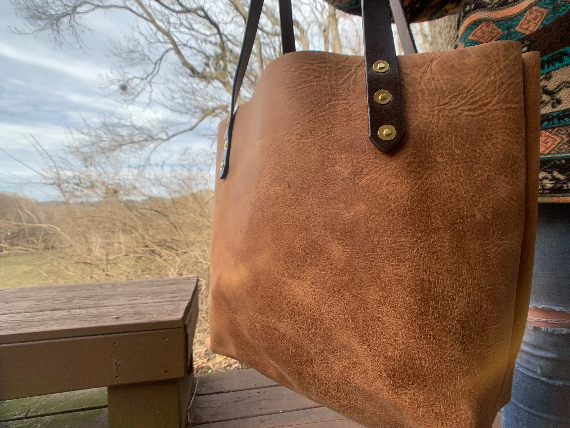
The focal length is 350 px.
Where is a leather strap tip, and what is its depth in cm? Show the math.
Location: (385, 143)
Endpoints: (370, 140), (399, 144)
Span in the image = sqrt((399 - 370)^2 + (144 - 140)^2) = 29 px
Physical span ≈ 2.4 cm
Distance = focal length * physical span / span in the image = 350 * 2.4 / 29 = 29.0 cm
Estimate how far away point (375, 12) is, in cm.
30.2
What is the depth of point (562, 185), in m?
0.33
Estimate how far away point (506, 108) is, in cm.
27.3
